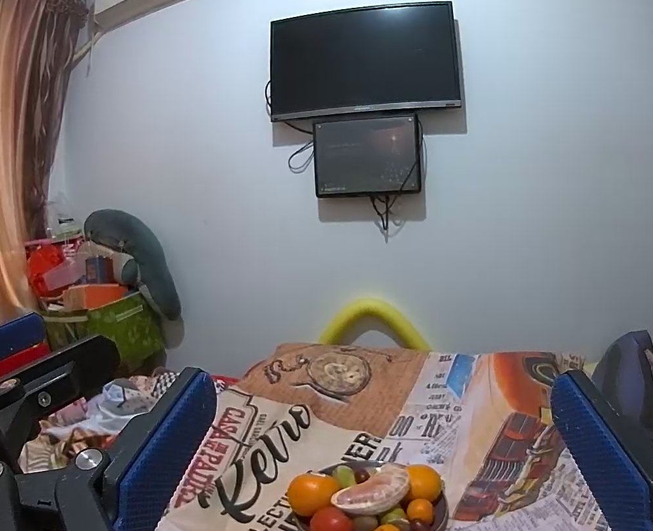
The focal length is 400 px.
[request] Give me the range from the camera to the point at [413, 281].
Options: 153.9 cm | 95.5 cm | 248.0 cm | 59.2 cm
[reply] 153.9 cm
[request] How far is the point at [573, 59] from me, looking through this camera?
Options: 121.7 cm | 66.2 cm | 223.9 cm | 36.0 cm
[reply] 121.7 cm
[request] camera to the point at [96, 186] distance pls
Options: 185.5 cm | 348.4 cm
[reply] 185.5 cm
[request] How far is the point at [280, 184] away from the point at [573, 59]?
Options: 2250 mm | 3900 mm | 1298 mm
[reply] 1298 mm
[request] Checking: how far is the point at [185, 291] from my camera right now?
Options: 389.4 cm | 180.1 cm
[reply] 180.1 cm
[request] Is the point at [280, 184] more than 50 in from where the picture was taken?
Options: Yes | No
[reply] Yes
